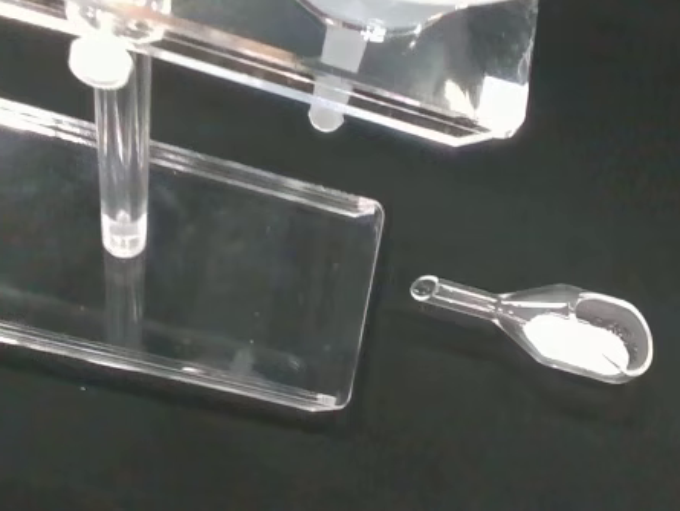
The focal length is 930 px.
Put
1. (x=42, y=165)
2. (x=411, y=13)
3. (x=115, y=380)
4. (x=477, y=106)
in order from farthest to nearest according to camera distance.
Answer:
(x=42, y=165)
(x=115, y=380)
(x=477, y=106)
(x=411, y=13)

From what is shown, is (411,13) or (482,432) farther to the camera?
(482,432)

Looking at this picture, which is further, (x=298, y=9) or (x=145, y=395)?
(x=145, y=395)

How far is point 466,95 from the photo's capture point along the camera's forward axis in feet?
0.689

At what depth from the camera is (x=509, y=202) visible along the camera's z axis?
42.2 centimetres

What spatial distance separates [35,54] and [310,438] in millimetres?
197

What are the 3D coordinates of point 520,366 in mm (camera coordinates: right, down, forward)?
(76, 47, 388)

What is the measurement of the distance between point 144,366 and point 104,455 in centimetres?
3.5

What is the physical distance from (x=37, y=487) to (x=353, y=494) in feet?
0.367

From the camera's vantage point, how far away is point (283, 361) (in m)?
0.366

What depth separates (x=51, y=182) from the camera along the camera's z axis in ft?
1.242

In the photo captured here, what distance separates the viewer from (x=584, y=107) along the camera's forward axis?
1.497 feet

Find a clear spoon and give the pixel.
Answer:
(564, 326)

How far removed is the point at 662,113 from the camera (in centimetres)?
46.5

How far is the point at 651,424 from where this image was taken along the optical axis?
1.277 ft

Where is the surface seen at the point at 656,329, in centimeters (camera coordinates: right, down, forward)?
(14.1, 3.3, 41.0)

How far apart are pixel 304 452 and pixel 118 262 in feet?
0.339

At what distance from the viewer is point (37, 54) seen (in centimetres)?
40.4
